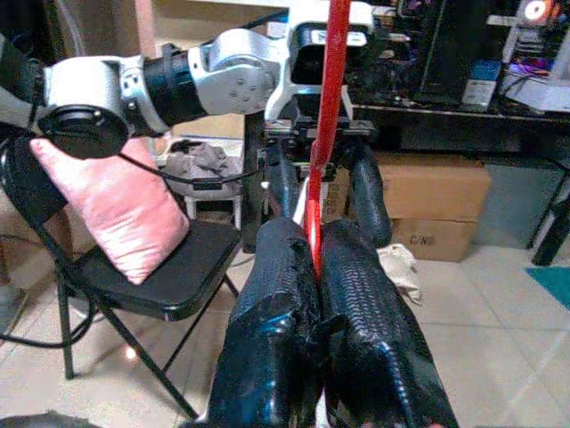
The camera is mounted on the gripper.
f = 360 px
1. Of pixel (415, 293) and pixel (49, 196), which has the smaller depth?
pixel (49, 196)
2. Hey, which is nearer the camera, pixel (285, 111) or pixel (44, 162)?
pixel (285, 111)
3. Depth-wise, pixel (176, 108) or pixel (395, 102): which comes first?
pixel (176, 108)
